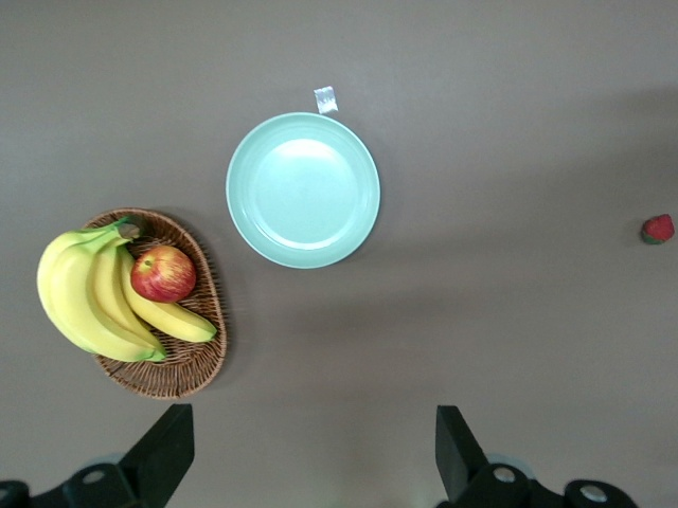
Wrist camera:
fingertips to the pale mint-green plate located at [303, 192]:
4.2 cm to the left, then 11.6 cm up, then 39.0 cm forward.
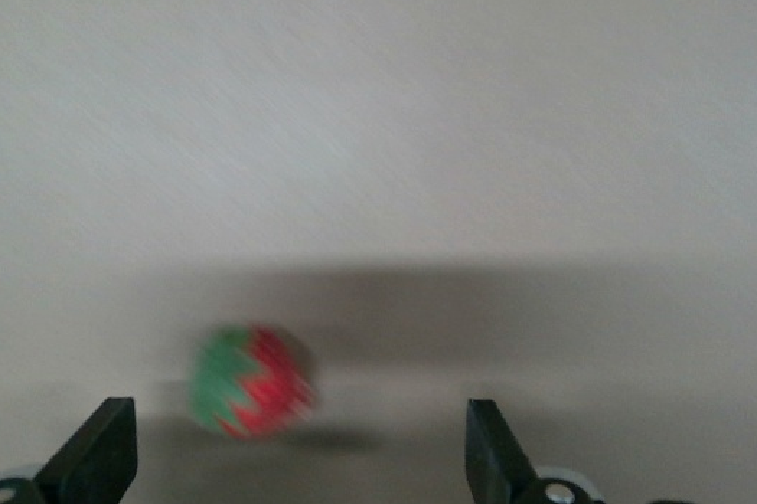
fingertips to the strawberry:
1.4 cm to the left, then 1.1 cm up, then 0.4 cm back.
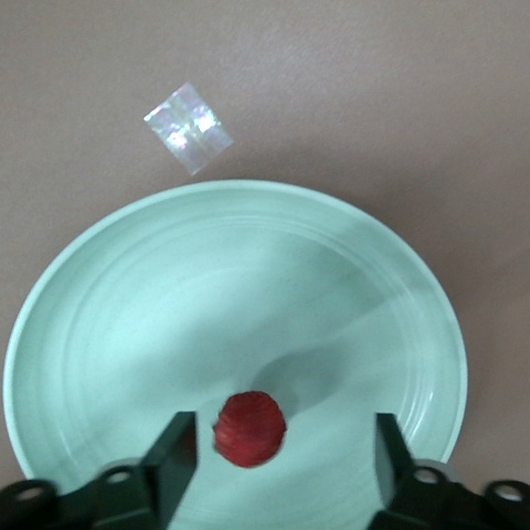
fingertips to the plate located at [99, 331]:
8.5 cm to the left, then 3.2 cm up, then 3.0 cm forward.
